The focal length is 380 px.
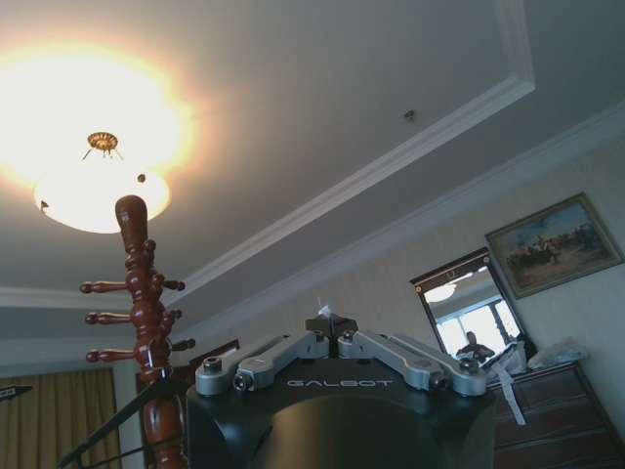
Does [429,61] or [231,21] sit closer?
[231,21]

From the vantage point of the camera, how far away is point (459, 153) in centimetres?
297.4

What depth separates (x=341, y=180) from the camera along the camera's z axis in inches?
120.96

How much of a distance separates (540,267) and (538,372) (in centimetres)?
92.4

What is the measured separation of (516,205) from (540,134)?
24.16 inches

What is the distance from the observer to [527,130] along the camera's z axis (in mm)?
2941

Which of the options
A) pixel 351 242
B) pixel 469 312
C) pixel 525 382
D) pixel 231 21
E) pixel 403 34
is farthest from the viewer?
pixel 351 242

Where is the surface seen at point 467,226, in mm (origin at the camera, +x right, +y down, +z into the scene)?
(1466, -108, 3513)

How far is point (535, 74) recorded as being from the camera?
2.357m

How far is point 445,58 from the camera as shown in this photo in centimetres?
218.3

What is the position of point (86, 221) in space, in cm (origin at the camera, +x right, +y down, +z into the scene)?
(-109.6, -8.2, 187.5)

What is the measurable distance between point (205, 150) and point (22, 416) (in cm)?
396.4

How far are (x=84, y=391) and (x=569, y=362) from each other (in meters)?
5.180

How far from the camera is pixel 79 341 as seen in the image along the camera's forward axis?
431.1 cm

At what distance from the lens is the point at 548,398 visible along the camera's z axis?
255.7 centimetres

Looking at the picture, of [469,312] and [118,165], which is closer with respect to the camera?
[118,165]

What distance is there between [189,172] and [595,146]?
3.161 m

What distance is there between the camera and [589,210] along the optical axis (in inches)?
118.69

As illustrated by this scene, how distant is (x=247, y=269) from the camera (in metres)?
3.836

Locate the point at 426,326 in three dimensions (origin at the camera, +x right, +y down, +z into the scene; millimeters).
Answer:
(1099, 828, 3552)

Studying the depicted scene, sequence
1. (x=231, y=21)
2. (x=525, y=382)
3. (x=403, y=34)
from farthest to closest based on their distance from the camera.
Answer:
(x=525, y=382) > (x=403, y=34) > (x=231, y=21)

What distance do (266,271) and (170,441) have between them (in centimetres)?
320.0

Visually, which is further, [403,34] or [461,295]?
[461,295]
